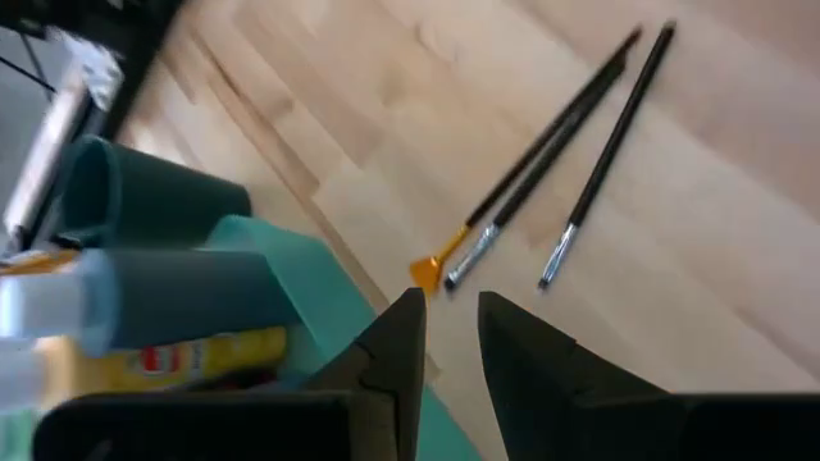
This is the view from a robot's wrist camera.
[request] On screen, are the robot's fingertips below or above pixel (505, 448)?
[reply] Above.
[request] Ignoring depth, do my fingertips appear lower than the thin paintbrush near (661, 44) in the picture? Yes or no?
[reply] Yes.
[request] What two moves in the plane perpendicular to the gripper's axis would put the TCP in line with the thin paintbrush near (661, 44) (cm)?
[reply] Right: 11 cm, then up: 7 cm.
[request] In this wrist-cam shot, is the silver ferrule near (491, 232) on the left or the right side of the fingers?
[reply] Right.
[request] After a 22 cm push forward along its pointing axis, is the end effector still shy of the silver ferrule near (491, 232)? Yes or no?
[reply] No.
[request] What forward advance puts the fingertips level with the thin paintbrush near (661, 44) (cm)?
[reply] About 12 cm.
